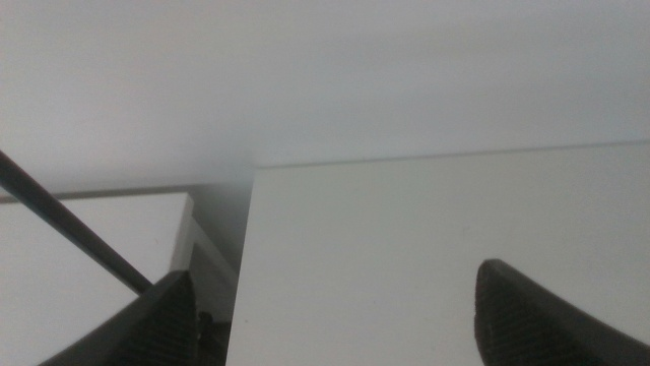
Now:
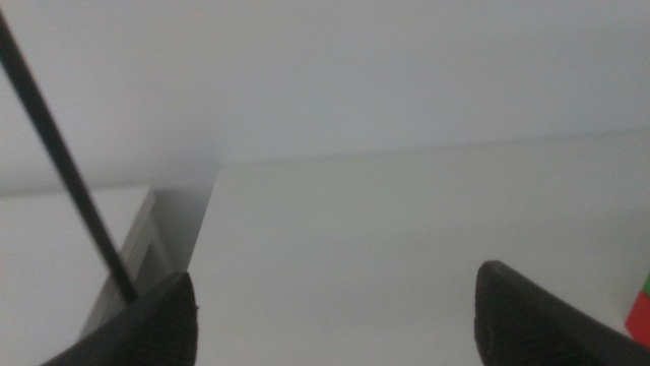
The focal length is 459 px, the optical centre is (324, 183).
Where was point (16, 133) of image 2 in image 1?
[47, 146]
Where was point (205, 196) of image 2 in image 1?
[247, 192]
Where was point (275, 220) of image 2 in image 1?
[323, 247]
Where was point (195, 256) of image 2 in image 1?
[245, 291]
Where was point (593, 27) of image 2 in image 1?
out of view
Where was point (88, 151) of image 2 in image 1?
[124, 159]
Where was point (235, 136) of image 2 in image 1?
[274, 145]
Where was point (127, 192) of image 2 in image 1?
[169, 201]
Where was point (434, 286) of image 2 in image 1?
hidden
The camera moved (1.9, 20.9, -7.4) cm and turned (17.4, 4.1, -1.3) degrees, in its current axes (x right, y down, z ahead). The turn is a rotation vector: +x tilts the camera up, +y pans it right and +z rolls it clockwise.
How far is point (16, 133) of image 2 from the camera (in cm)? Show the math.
Same point in image 1: (47, 146)
Lens distortion: small
Without the rotation = (47, 146) rotated by (-17.4, -4.1, 1.3) degrees = (-7, 282)
Disparity in y = 282 - 133 = 149 px
Pixels from centre = 282 - 183 = 99 px
Depth = (focal length * move down - pixels from centre * move ahead) / disparity = (459 * 20.9 - 99 * (-7.4)) / 149 = (9593.1 - (-732.6)) / 149 = 10325.7 / 149 = 69.3 cm
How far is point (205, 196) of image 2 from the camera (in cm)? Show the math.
Same point in image 1: (247, 192)
Lens distortion: small
Without the rotation = (247, 192) rotated by (-17.4, -4.1, 1.3) degrees = (205, 336)
Disparity in y = 336 - 196 = 140 px
Pixels from centre = 336 - 183 = 153 px
Depth = (focal length * move down - pixels from centre * move ahead) / disparity = (459 * 20.9 - 153 * (-7.4)) / 140 = (9593.1 - (-1132.2)) / 140 = 10725.3 / 140 = 76.6 cm
